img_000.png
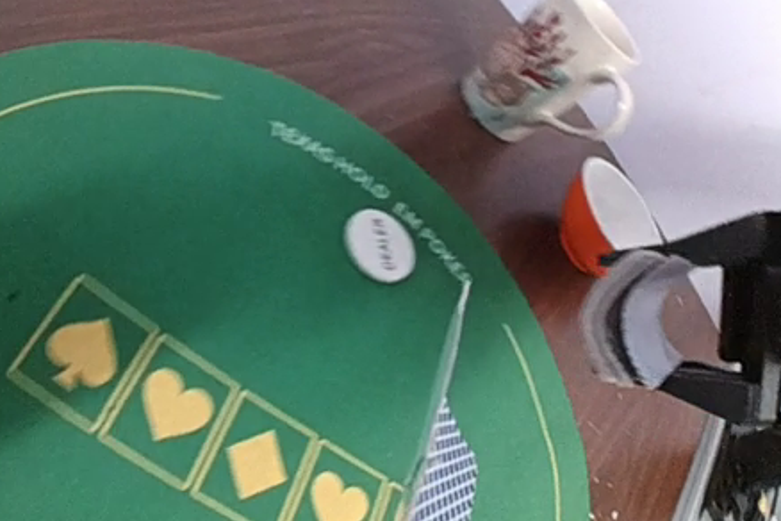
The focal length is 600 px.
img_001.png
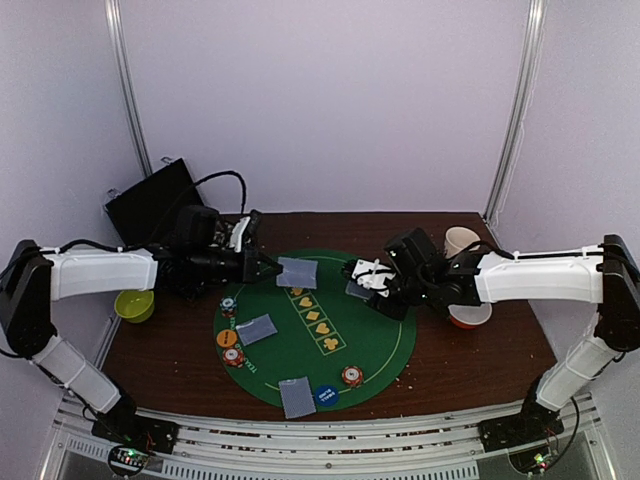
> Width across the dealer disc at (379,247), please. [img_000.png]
5.0 centimeters.
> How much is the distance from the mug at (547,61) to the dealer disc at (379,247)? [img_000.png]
21.9 centimeters.
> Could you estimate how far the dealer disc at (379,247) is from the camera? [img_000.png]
35.7 centimeters.
